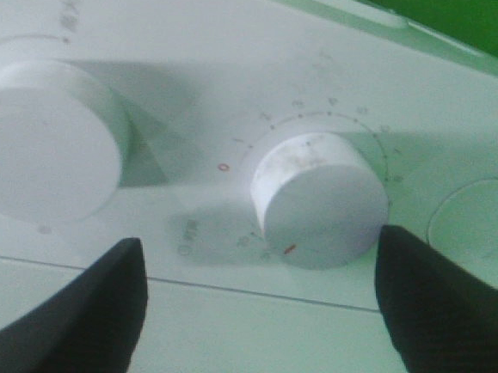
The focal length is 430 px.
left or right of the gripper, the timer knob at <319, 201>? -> right
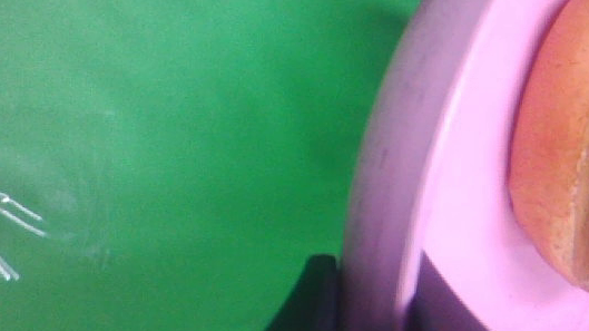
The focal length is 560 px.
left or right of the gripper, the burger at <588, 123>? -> right
